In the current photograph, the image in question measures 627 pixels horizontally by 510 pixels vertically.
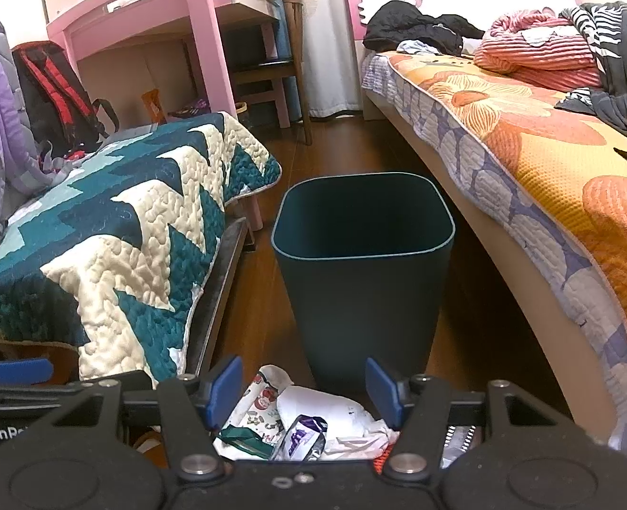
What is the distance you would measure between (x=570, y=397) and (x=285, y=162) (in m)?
1.330

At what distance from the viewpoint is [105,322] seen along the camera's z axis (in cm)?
26.2

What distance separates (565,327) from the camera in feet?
1.033

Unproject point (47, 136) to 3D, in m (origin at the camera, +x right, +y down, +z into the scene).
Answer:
(-0.556, -0.263, 0.564)

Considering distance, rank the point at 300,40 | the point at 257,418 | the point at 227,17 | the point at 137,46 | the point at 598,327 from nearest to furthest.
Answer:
the point at 598,327 → the point at 257,418 → the point at 227,17 → the point at 137,46 → the point at 300,40

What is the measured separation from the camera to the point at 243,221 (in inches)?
33.43

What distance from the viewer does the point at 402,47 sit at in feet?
4.077

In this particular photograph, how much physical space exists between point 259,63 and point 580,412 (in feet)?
5.227

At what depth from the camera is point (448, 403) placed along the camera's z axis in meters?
0.075

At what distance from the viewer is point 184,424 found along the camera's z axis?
64 millimetres

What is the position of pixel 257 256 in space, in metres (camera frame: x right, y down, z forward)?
(-0.146, 0.002, 0.918)

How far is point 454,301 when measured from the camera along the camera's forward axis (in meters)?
0.677

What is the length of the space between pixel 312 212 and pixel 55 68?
76.5cm

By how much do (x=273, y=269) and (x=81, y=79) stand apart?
798mm

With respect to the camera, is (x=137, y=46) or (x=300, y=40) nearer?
(x=137, y=46)

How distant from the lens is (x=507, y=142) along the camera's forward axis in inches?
15.90

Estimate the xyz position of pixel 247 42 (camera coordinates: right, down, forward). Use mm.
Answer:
(-340, -1146, 1634)

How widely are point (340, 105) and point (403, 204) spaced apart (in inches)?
61.58

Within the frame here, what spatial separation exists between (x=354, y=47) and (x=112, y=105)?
4.220 feet

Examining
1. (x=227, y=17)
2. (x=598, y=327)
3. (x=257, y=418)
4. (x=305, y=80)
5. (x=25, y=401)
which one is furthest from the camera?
(x=305, y=80)

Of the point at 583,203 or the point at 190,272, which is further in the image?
the point at 190,272

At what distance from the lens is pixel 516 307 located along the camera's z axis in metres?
0.631
